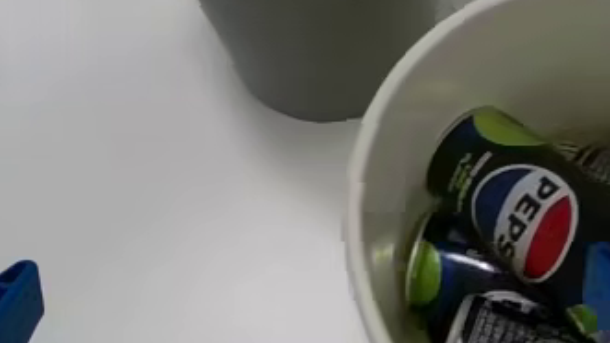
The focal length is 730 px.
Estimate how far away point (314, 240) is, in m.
0.483
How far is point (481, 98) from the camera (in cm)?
34.3
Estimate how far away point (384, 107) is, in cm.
28.8
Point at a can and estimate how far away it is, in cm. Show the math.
Position in the image: (515, 194)
Opposite edges: (514, 271), (591, 180)
Size in the image = sqrt((591 - 514)**2 + (271 - 180)**2) = 119 px
Real size ~ 5.1 cm
Distance from the camera = focal length * real size / size in the image = 730 * 5.1 / 119 = 31.3 cm
